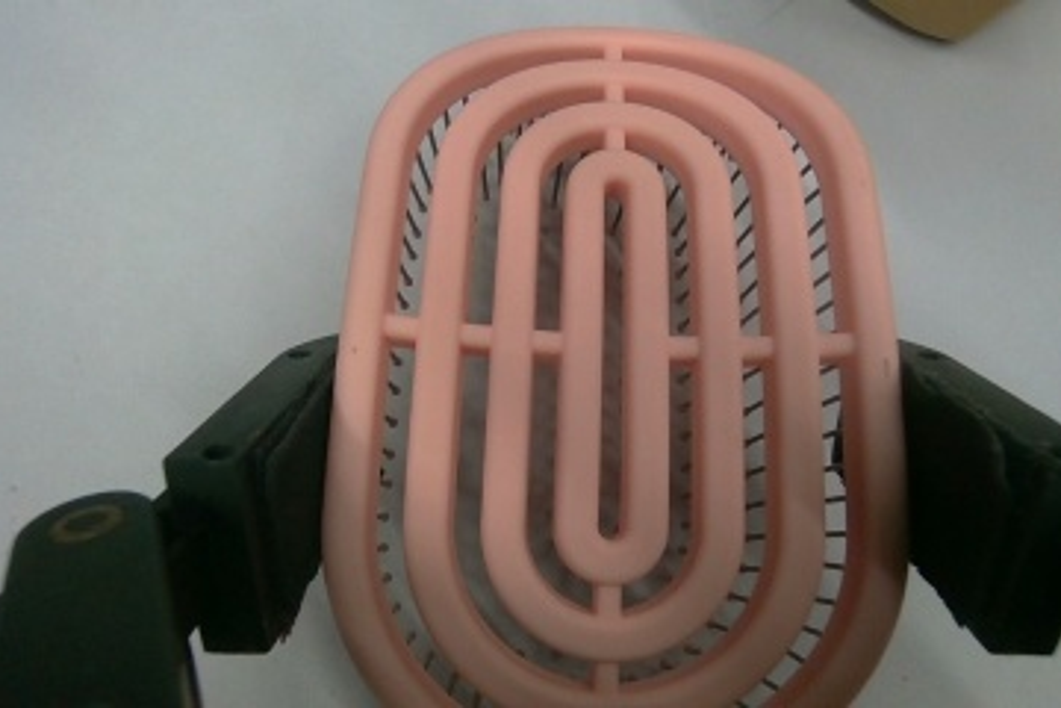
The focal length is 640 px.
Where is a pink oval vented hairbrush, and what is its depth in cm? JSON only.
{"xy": [614, 538], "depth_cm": 7.4}
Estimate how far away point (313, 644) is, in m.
0.11
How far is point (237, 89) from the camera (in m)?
0.13
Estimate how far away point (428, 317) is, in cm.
7.7
